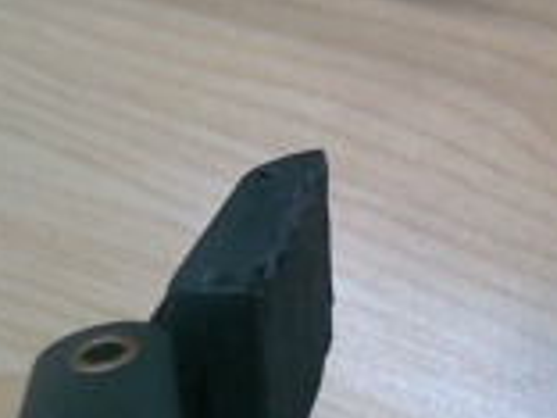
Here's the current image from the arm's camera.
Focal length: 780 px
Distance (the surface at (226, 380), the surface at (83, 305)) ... 4.2 inches
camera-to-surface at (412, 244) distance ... 6.1 inches
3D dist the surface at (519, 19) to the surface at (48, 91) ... 5.0 inches
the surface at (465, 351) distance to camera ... 5.4 inches
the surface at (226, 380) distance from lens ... 2.9 inches
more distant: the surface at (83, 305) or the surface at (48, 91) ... The surface at (48, 91)
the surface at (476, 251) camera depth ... 5.8 inches
